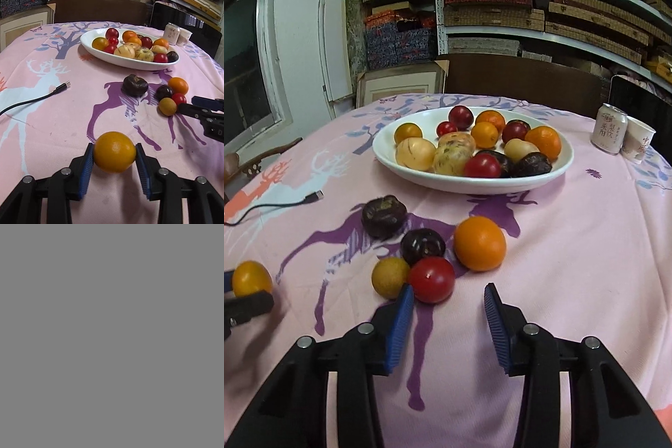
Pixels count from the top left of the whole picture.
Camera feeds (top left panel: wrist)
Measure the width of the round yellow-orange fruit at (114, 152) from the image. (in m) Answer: 0.037 m.
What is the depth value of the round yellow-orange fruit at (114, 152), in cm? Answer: 10.2 cm.
